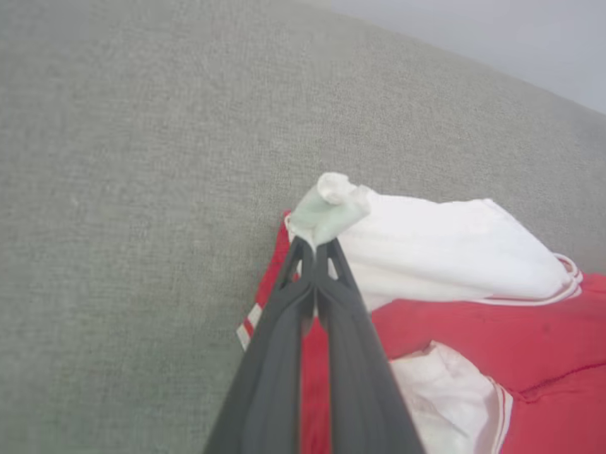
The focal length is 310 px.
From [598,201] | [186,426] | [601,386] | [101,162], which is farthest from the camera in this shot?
[598,201]

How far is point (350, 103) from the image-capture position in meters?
0.259

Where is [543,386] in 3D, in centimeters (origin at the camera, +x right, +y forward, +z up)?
(17.3, 20.7, -11.7)

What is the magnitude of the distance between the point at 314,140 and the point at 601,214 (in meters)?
0.322

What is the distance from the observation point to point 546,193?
0.282m

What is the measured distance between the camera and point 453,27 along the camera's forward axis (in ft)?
1.556

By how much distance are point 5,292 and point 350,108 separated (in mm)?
248

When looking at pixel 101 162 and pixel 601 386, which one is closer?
pixel 101 162

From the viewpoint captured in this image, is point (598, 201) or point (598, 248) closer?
point (598, 248)

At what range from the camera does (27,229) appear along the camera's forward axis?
0.168 meters

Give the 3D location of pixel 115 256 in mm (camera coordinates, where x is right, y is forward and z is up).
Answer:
(-99, 172, -16)

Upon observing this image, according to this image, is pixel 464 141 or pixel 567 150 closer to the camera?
pixel 464 141

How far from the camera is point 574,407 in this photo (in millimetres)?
206

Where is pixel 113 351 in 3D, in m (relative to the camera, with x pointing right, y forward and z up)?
(-0.092, 0.158, -0.061)

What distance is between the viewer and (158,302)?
0.169 m

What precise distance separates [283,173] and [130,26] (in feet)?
0.547

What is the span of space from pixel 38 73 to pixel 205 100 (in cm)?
10.5

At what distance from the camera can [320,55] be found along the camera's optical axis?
0.277 meters

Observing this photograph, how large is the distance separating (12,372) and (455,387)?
0.745ft

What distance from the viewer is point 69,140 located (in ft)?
0.624

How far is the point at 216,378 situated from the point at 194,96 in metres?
0.183

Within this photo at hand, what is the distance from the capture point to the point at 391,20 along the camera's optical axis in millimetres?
472

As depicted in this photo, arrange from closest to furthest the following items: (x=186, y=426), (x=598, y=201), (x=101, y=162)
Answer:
(x=186, y=426) < (x=101, y=162) < (x=598, y=201)
